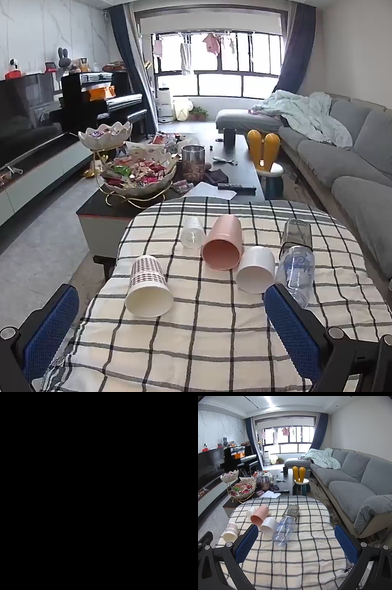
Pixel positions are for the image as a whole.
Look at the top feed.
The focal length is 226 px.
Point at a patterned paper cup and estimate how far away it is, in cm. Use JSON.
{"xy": [147, 290], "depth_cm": 31.4}
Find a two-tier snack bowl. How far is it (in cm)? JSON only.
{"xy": [138, 178], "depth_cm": 77.7}
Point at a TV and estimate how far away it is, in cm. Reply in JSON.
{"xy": [16, 120], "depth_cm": 142.9}
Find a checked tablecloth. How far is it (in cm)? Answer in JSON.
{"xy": [211, 339], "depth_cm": 30.1}
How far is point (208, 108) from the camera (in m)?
4.275
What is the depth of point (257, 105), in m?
2.534
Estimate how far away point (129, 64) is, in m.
2.773
